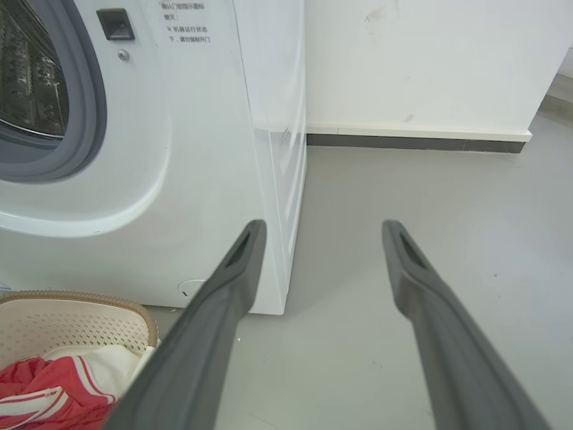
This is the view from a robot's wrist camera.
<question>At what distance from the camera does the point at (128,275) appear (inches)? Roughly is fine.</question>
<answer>Approximately 20 inches</answer>
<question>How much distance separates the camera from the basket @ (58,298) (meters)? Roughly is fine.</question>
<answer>Approximately 0.47 meters</answer>
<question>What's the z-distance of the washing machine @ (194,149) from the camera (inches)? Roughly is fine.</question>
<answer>Approximately 12 inches</answer>
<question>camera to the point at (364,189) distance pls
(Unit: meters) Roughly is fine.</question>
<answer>Approximately 0.81 meters</answer>
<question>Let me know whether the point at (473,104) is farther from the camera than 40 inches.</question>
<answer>No</answer>
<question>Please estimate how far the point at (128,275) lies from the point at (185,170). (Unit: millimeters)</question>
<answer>Approximately 274 millimeters</answer>
